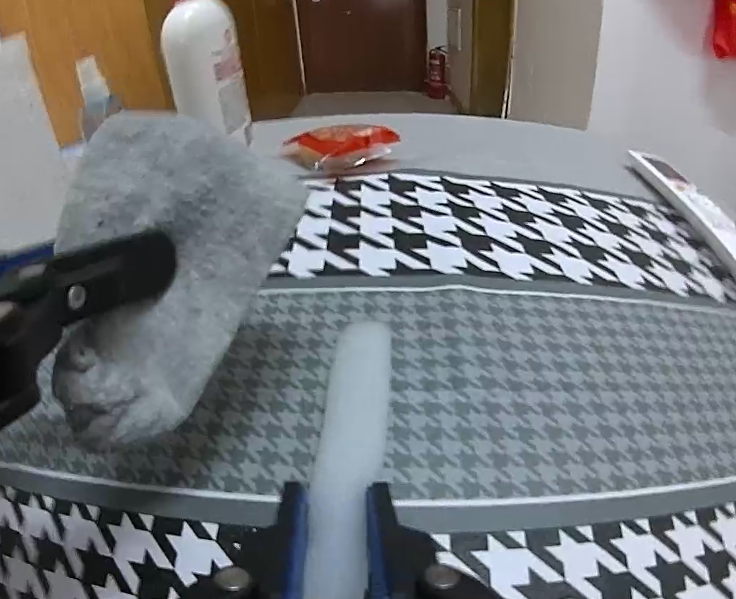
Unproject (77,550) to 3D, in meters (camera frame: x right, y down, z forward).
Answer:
(-0.101, 0.082, 0.104)

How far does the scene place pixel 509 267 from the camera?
215 mm

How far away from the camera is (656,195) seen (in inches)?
12.01

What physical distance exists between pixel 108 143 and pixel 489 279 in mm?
173

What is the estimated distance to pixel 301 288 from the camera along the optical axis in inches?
8.04

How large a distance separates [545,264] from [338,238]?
11.2 centimetres

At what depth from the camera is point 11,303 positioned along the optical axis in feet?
0.19

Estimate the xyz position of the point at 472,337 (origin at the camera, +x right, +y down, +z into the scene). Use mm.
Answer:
(44, 15, 175)

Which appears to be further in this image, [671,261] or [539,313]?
[671,261]

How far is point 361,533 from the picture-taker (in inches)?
4.29

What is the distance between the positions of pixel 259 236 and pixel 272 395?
64 millimetres

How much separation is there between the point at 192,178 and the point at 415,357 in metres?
0.10

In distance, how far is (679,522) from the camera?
10.8 cm

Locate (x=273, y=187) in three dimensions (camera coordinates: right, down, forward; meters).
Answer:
(-0.028, -0.035, 0.127)

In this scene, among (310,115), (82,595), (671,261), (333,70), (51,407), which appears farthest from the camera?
(333,70)

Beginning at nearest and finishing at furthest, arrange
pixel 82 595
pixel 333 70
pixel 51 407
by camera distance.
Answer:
pixel 82 595 < pixel 51 407 < pixel 333 70

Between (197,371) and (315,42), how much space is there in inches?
149.03

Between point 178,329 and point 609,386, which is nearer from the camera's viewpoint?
point 178,329

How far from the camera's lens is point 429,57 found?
314.4cm

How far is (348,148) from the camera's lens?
291 millimetres

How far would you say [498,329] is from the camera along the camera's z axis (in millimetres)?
180

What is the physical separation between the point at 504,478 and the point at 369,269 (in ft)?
0.39

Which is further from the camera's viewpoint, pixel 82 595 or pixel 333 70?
pixel 333 70
